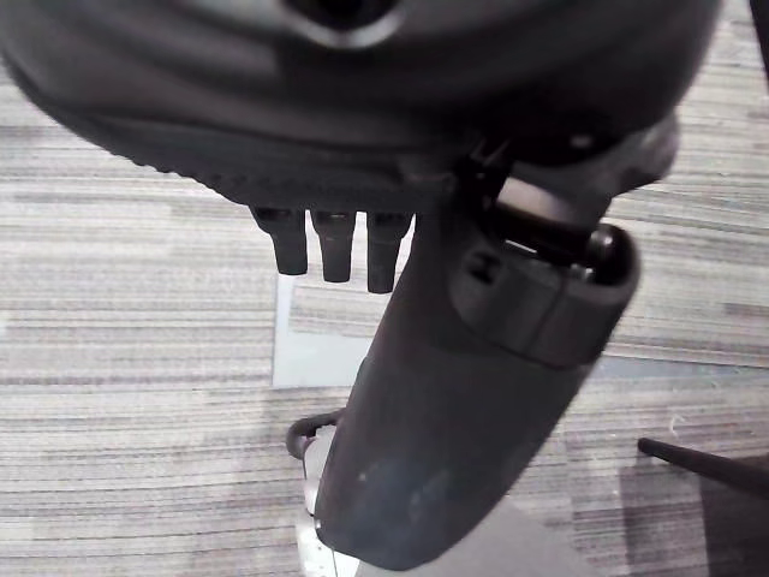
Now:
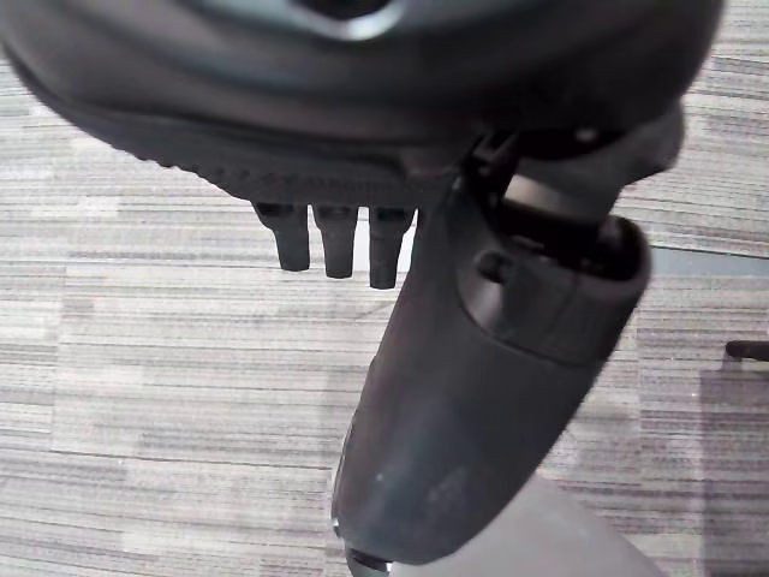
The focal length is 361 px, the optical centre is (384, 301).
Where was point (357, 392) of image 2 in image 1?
moved
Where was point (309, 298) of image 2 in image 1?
moved
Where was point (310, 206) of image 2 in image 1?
on the gripper
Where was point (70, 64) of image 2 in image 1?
on the gripper
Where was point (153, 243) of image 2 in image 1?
moved
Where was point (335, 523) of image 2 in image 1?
on the gripper
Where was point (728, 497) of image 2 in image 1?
out of view
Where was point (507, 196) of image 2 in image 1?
on the gripper
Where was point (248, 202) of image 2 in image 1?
moved
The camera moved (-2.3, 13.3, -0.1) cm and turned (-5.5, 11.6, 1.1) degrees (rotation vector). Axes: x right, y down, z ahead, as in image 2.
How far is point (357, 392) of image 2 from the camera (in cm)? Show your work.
Same point in image 1: it moved, so can't triangulate
Depth ≈ 6.7 cm
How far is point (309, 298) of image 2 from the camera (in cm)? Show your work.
Same point in image 1: it moved, so can't triangulate
Depth ≈ 5.4 cm
